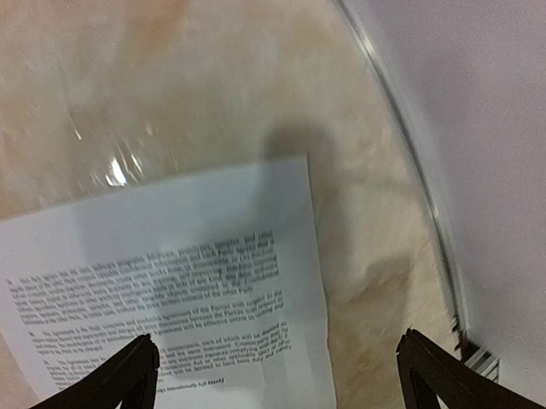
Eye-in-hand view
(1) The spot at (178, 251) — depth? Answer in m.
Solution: The spot at (178, 251) lies at roughly 0.141m from the camera.
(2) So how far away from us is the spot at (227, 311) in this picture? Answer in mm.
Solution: The estimated depth of the spot at (227, 311) from the camera is 151mm.
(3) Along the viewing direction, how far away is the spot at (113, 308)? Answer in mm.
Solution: The spot at (113, 308) has a depth from the camera of 135mm.
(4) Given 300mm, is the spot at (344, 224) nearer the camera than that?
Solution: Yes.
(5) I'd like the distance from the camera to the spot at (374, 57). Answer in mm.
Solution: The distance between the lens and the spot at (374, 57) is 155mm.
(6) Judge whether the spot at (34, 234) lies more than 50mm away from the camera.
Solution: Yes.
